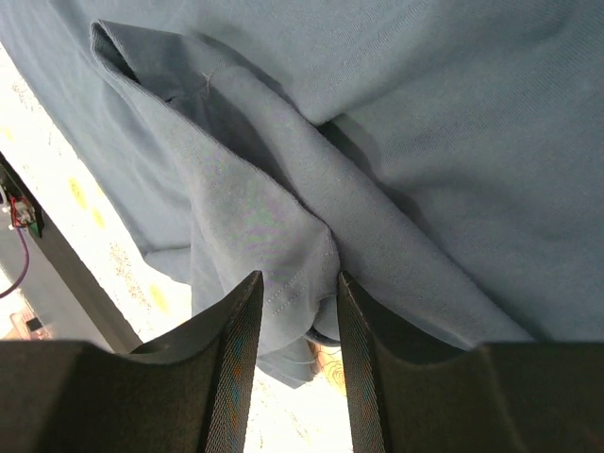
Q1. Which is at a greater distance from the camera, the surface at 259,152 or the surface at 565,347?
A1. The surface at 259,152 is further away.

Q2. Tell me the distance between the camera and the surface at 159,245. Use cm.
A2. Roughly 29.9 cm.

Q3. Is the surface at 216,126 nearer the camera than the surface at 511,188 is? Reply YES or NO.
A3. NO.

